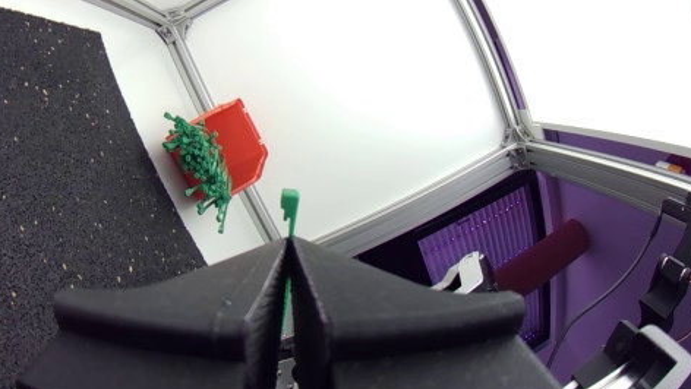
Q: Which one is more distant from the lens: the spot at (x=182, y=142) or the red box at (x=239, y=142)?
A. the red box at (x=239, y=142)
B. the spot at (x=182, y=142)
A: A. the red box at (x=239, y=142)
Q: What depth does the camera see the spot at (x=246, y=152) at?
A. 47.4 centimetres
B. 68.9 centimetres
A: B. 68.9 centimetres
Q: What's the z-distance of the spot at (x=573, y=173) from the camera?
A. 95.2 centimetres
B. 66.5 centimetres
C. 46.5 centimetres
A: B. 66.5 centimetres
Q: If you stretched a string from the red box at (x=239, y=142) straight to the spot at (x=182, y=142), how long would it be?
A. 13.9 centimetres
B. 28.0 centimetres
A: B. 28.0 centimetres
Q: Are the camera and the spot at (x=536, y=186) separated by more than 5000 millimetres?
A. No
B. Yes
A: A. No
